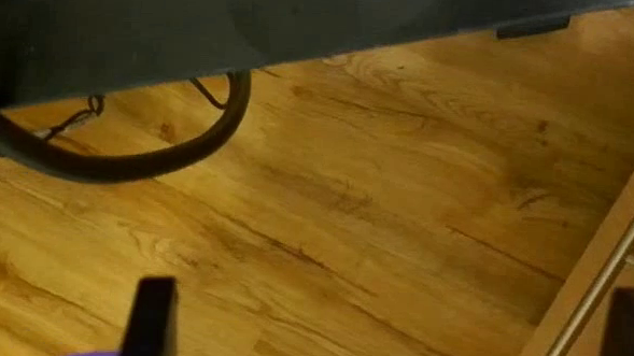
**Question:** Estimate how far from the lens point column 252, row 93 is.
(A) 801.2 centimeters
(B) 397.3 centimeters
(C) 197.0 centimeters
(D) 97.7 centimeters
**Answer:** D

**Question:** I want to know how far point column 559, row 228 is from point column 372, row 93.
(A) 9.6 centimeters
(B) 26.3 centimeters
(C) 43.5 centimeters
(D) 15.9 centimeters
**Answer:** B

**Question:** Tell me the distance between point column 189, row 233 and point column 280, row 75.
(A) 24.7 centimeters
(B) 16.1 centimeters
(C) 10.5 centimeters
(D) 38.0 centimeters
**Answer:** A

